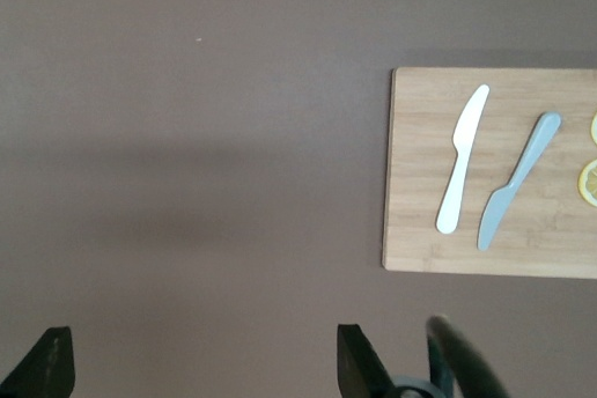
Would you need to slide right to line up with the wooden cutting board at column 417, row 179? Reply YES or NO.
YES
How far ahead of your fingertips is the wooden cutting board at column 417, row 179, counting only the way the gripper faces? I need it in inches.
14.0 in
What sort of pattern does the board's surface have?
Light wood grain
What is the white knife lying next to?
A grey-blue knife
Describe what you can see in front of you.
A light wooden board rests on a plain brownish-grey surface, with a white knife, a grey-blue knife and lemon slices on it. The lemon slices and the board are cut off by the right edge of the view. Dark gripper parts show along the bottom of the view.
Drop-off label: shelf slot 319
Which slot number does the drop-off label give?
Slot 319
